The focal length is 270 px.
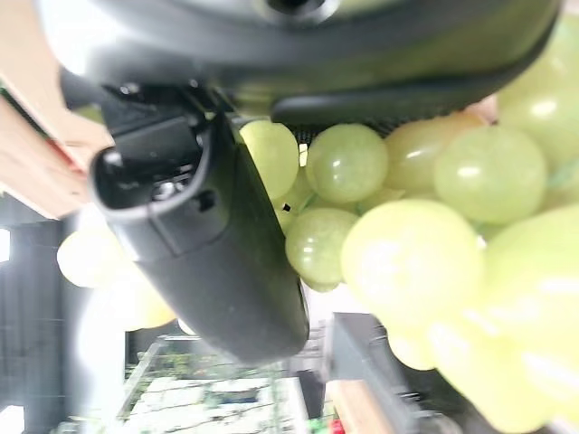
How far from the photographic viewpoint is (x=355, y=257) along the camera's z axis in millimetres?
66

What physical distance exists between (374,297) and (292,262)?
2.7 centimetres

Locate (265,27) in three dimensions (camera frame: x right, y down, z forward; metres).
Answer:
(-0.003, -0.027, 0.038)

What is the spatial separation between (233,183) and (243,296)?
32 millimetres

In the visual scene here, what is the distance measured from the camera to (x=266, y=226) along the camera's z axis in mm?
73

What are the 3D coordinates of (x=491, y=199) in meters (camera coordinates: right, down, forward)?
(0.046, -0.006, 0.062)

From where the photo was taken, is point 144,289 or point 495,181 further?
point 144,289

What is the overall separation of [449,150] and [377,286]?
3.9 cm

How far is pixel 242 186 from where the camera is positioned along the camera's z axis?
63mm

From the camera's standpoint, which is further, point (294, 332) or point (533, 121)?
point (294, 332)

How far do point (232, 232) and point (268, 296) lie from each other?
1.05 inches

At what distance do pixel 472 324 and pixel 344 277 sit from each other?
0.030m

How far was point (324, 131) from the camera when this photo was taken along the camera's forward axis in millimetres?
77

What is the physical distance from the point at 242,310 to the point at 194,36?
64 mm

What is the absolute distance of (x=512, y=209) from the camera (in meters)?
0.060

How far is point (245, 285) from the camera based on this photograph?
0.234 feet

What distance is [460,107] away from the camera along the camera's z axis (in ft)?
0.179

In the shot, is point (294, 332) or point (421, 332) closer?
point (421, 332)

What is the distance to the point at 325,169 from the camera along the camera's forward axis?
0.078 metres

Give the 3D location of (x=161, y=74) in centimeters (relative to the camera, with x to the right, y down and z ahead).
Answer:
(-2.1, -2.5, 4.5)

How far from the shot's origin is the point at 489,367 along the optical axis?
0.060 m
